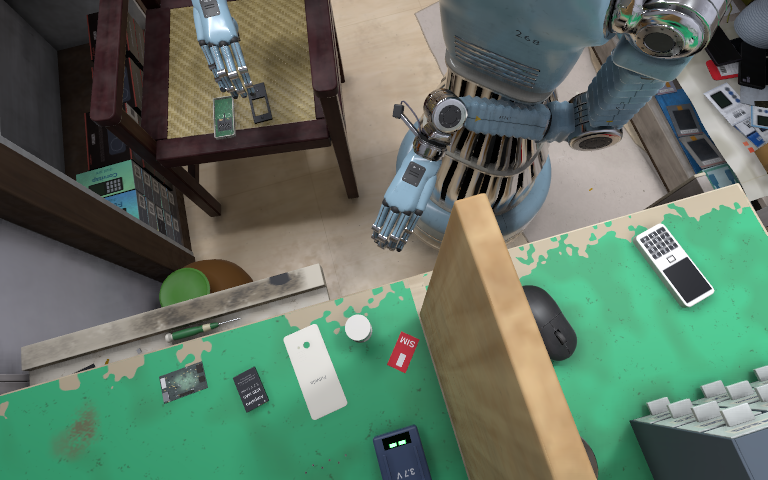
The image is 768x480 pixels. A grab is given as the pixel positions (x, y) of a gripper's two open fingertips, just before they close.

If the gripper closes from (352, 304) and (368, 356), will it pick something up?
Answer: Yes

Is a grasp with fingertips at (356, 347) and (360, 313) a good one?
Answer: Yes

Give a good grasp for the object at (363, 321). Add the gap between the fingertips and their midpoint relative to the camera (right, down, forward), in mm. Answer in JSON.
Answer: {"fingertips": [[345, 343], [374, 316]], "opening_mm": 54, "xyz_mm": [-33, 125, 610]}

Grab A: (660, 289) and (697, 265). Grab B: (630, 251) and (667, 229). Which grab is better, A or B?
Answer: A

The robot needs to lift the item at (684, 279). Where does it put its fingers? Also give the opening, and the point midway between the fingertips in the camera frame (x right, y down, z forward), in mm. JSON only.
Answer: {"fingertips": [[649, 277], [690, 254]], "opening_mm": 72, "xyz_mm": [412, 37, 632]}

